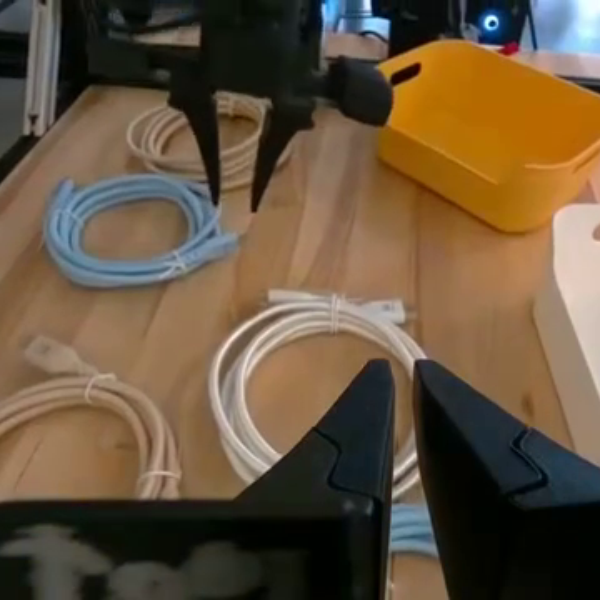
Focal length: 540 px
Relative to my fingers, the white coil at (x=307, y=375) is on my left.
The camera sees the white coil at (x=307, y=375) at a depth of 353 mm.
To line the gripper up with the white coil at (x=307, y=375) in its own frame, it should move 47 mm left and 117 mm down.
